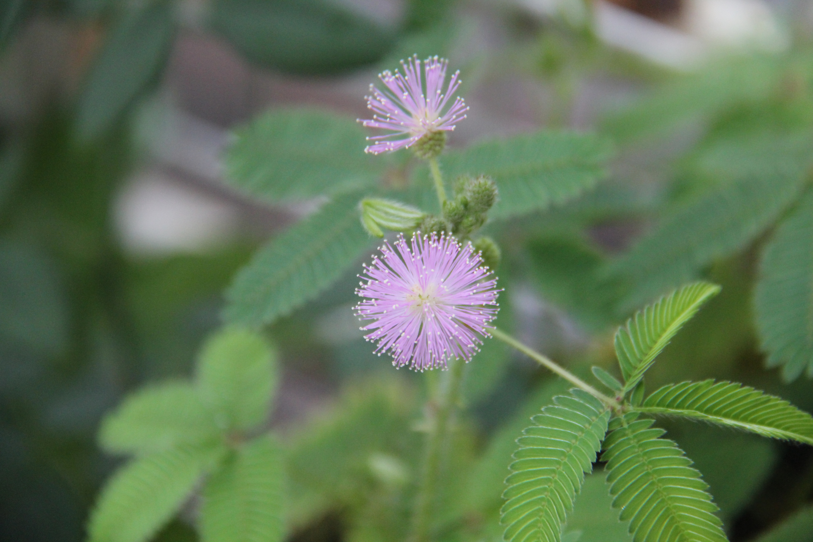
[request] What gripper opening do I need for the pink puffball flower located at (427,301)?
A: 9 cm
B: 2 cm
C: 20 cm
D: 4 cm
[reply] B
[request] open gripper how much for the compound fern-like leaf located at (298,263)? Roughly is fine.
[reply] 1 cm.
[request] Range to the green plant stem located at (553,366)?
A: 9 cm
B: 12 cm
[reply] B
